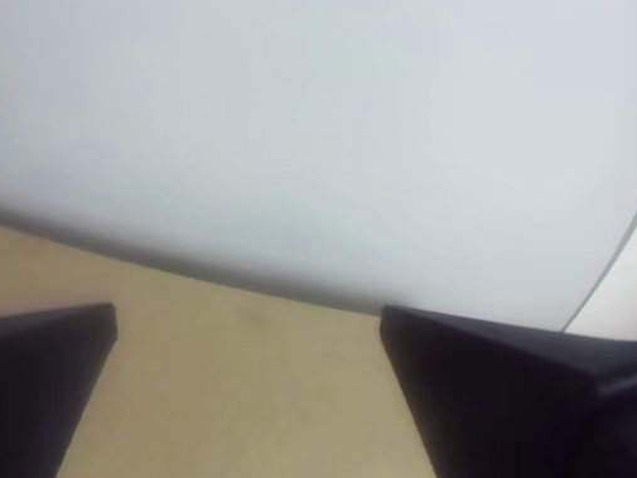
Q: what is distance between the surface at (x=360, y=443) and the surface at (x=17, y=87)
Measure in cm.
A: Around 61.2 cm.
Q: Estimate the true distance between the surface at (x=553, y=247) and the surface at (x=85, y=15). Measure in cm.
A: Around 75.6 cm.
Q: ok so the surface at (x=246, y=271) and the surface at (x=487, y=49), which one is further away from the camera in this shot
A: The surface at (x=246, y=271).
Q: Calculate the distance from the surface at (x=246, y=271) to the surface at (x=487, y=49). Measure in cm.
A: Around 45.8 cm.
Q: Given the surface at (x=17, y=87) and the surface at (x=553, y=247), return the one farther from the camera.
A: The surface at (x=553, y=247).
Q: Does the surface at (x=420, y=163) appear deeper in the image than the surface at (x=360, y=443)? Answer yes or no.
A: Yes.
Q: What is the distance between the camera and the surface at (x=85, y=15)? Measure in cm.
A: Around 41.4 cm.
